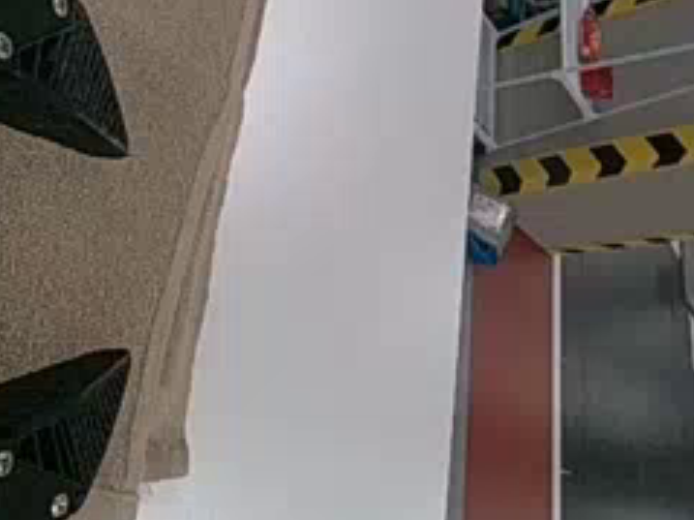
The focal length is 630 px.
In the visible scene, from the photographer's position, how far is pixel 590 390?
3.41 metres

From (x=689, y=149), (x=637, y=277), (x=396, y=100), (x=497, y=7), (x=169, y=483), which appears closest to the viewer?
(x=169, y=483)

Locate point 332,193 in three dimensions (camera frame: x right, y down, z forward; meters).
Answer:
(-0.009, -0.041, 0.388)

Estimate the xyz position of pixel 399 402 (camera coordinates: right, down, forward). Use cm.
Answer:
(3.5, 9.4, 41.7)

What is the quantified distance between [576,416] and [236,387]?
3.21 meters

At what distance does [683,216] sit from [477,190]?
0.89 m

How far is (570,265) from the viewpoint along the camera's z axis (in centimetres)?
337.8

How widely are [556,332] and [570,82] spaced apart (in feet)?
4.68

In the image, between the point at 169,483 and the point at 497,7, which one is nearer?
the point at 169,483

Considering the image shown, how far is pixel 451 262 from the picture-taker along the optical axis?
0.50m

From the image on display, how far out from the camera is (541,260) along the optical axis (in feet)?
9.93

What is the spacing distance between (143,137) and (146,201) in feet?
0.09

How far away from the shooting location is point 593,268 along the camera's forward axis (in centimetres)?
371.3

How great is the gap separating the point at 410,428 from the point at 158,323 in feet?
0.71

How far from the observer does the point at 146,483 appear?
0.863ft

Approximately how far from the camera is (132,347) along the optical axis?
0.26 meters

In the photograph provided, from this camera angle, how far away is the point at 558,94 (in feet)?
7.68

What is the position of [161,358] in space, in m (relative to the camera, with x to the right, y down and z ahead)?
(-0.078, 0.042, 0.268)

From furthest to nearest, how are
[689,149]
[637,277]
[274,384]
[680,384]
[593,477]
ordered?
[680,384]
[637,277]
[593,477]
[689,149]
[274,384]

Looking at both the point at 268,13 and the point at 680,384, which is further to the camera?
the point at 680,384

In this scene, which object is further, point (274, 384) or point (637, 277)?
point (637, 277)

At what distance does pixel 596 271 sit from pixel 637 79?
1835 millimetres

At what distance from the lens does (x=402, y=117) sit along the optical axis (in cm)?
47.0
